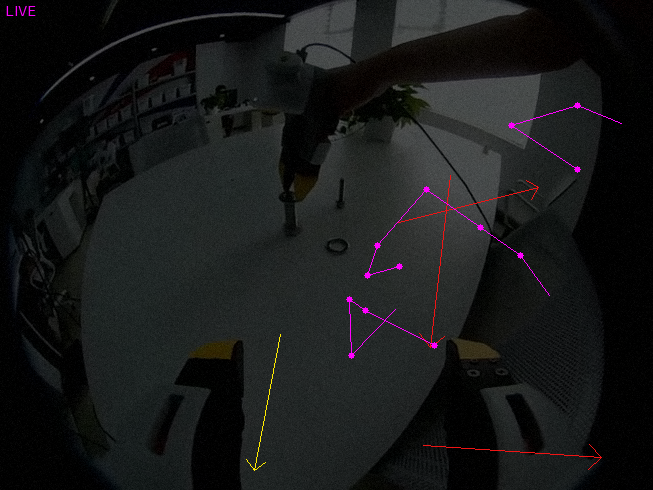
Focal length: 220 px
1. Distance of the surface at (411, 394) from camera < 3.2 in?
No
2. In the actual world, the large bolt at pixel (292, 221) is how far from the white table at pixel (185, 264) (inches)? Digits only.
7.5
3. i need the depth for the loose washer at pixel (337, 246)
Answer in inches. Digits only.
13.0
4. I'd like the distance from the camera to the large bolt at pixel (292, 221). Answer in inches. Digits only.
13.1
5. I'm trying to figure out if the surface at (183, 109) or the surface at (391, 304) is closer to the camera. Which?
surface at (391, 304)
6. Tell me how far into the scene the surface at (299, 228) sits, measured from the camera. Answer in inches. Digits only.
13.7
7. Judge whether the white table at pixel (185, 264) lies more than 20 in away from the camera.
No
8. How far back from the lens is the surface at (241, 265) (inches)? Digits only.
11.4
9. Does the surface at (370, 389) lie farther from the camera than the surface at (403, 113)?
No
